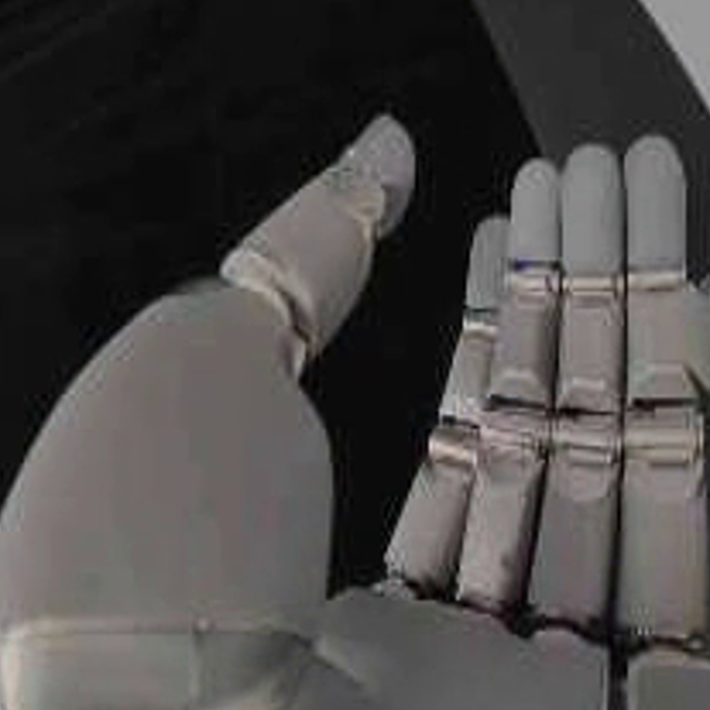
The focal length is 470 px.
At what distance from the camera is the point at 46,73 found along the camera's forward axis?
3.107ft

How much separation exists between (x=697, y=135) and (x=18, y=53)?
58.80 inches

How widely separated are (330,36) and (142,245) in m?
0.521

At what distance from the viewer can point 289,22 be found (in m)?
0.916

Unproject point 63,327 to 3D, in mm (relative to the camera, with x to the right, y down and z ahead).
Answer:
(-497, -33, 705)

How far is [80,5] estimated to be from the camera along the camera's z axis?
1032mm

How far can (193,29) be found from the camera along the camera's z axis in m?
0.935

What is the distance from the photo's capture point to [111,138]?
2.782ft

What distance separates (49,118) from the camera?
35.05 inches

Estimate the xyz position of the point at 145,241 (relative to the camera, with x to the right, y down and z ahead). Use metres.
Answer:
(-0.366, -0.156, 0.757)

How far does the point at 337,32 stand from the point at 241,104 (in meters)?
0.249

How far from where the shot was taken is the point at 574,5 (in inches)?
9.54

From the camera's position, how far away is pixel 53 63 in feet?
3.143

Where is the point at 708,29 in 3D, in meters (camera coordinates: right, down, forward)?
(0.155, -0.113, 0.148)

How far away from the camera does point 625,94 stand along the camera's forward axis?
222mm

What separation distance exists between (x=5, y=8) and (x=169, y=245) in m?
1.142

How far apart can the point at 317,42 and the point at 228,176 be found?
32.5 centimetres
